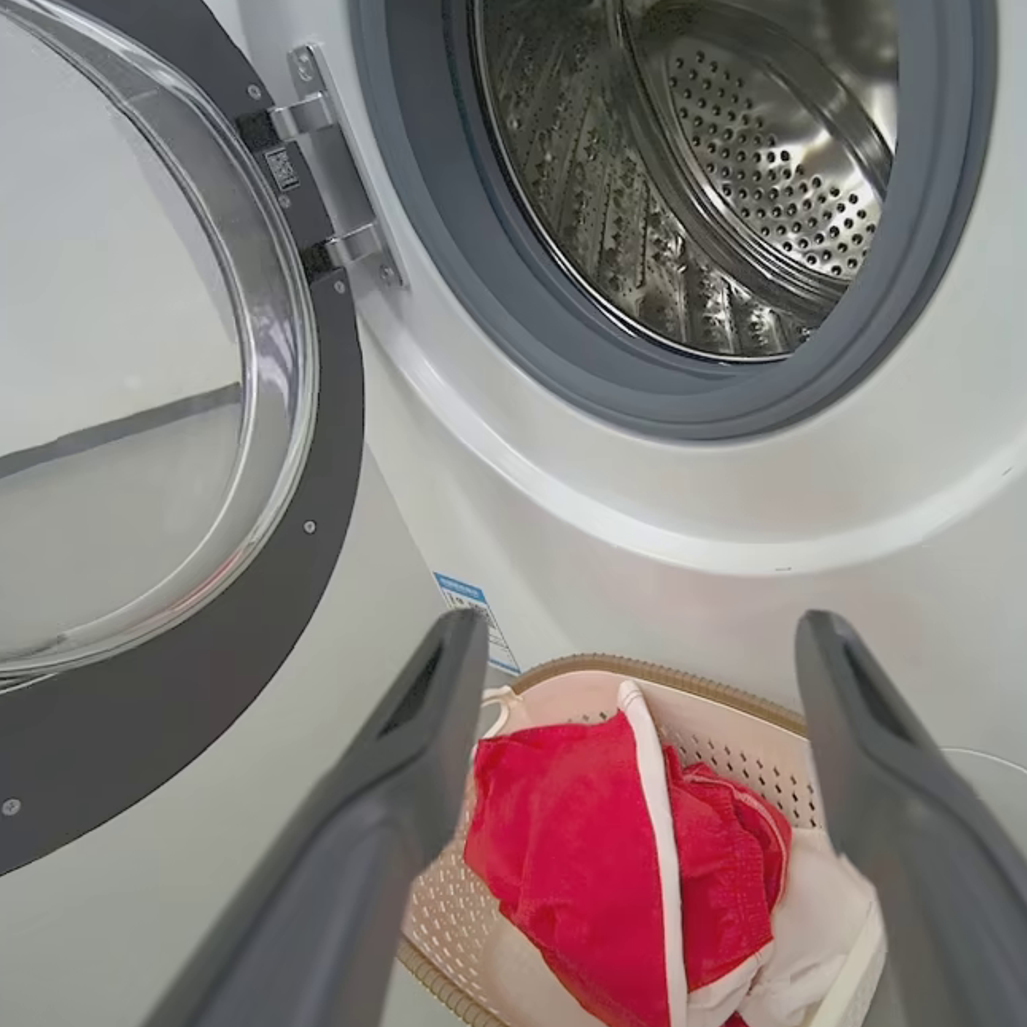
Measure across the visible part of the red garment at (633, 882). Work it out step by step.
Actual size ≈ 14.3 cm
Endpoints: (557, 978), (718, 777)
Size in the image = sqrt((718 - 557)^2 + (978 - 777)^2) = 258 px
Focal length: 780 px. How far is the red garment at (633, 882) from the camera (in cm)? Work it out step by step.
Distance = focal length * actual size / size in the image = 780 * 14.3 / 258 = 43.2 cm
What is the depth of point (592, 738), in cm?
52.4
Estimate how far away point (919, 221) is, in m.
0.297
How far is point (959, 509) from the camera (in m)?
0.342
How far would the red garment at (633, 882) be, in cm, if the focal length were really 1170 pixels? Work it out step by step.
Distance = focal length * actual size / size in the image = 1170 * 14.3 / 258 = 64.8 cm
